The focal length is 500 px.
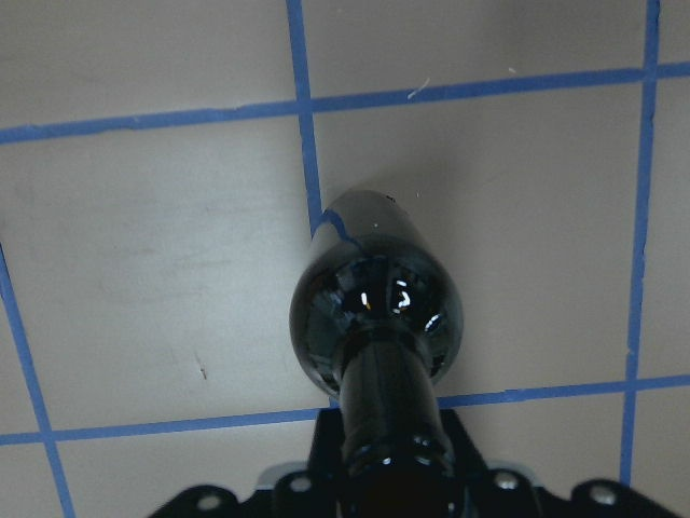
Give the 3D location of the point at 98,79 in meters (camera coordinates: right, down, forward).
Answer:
(-0.172, -0.123, 0.341)

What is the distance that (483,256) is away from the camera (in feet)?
1.229

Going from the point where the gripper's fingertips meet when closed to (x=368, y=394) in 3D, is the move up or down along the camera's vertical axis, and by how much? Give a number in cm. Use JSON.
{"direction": "up", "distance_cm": 2.1}

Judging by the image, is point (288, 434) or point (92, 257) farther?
point (288, 434)

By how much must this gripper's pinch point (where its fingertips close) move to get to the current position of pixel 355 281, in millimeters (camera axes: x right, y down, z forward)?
(-10, -50, 25)

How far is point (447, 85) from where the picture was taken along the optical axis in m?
0.344

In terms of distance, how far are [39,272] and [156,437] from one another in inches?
6.30

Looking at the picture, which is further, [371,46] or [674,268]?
[674,268]

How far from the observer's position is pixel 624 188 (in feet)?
1.190

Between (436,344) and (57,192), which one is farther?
(57,192)

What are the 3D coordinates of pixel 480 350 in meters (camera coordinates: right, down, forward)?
(0.103, 0.073, 0.394)

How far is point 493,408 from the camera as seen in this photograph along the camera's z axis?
0.406 m

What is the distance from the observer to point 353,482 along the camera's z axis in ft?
0.372

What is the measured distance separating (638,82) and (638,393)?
0.793 ft

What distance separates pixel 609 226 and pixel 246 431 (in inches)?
12.83

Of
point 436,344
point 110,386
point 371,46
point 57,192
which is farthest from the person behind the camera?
point 110,386

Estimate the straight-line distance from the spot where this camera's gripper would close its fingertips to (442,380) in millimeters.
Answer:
251

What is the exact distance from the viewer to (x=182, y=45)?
1.103 feet

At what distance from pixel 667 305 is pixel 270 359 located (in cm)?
31.3

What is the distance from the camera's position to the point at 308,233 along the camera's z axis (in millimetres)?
369

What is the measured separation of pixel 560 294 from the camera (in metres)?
0.383

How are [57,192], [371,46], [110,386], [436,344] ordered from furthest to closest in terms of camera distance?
[110,386] → [57,192] → [371,46] → [436,344]

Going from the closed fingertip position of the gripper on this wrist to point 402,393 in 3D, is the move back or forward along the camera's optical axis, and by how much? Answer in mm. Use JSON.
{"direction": "back", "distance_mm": 25}

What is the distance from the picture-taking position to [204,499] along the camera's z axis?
0.104m

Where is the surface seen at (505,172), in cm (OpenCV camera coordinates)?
(11.2, -6.2, 35.9)

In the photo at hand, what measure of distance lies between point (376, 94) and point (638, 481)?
0.390 meters

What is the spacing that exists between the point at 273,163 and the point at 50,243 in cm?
17.8
